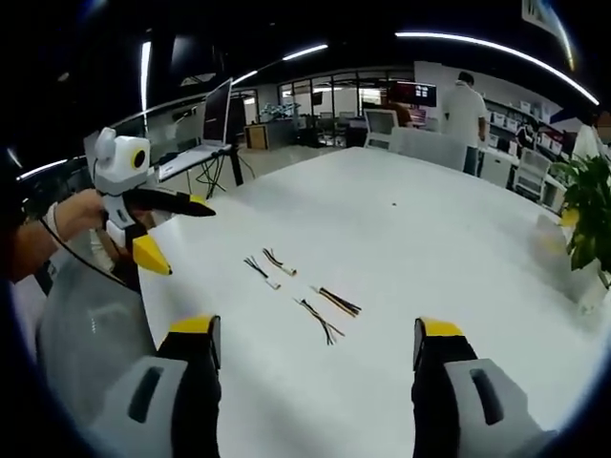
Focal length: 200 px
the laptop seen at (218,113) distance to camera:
58.5 cm
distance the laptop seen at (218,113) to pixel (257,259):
58.7 cm
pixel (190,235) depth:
43.8 cm
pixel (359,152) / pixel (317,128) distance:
427.3 cm
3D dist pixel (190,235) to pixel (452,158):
111.9 cm
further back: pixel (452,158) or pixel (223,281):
pixel (452,158)
